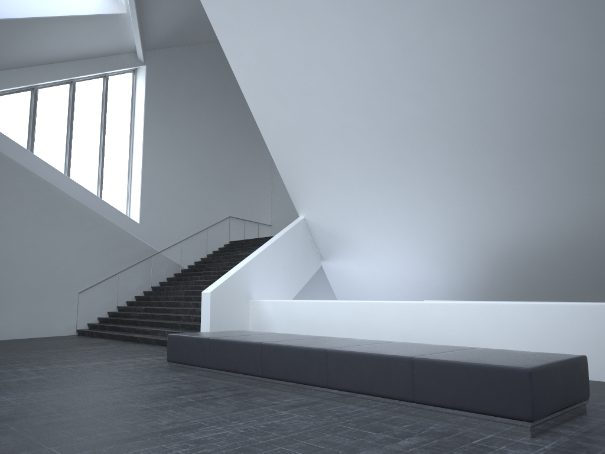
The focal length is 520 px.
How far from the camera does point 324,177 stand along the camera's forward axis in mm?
14300

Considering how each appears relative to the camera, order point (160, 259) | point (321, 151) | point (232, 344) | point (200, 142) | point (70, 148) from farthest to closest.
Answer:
1. point (200, 142)
2. point (160, 259)
3. point (70, 148)
4. point (321, 151)
5. point (232, 344)

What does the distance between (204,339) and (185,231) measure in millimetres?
13290

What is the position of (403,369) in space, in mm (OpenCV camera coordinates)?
(1007, 1427, 5240)

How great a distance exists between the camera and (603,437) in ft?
14.4

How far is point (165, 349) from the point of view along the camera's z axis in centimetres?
1157

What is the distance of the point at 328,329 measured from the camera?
36.2ft

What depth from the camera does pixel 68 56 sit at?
633 inches

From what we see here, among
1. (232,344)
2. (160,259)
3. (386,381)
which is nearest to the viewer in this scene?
(386,381)

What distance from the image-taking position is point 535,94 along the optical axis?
8429 millimetres

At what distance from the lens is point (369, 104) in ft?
36.1

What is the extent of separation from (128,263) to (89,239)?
1764 millimetres

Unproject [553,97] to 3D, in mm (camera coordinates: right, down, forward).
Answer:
(3969, -2038, 8272)

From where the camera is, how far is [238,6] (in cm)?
1123

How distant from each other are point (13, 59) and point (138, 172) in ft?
18.2

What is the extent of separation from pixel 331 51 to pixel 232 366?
21.5 ft

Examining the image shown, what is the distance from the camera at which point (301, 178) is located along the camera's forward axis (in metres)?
15.1

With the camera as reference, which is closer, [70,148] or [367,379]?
[367,379]

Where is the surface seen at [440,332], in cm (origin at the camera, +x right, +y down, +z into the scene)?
(241, 184, 917)

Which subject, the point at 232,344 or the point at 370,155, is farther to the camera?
the point at 370,155

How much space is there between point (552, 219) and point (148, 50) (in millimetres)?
15318

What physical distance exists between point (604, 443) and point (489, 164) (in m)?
6.79

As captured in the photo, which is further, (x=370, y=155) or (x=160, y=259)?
(x=160, y=259)
